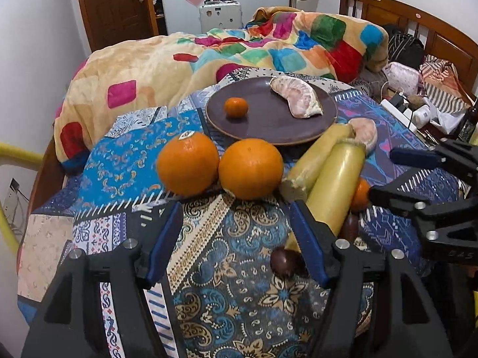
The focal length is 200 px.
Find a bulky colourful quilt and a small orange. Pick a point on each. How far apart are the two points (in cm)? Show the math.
Bulky colourful quilt: at (125, 76), depth ≈ 50.7 cm
Small orange: at (235, 106), depth ≈ 27.5 cm
Difference across the image ≈ 36.6 cm
Depth difference = 50.7 - 27.5 = 23.2 cm
Straight-line distance = √(difference across the image² + depth difference²) = √(36.6² + 23.2²) = 43.3 cm
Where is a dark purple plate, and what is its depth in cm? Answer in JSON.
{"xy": [268, 120], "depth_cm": 28.4}
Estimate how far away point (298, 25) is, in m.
0.721
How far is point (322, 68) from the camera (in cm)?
56.4
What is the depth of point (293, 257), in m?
0.135
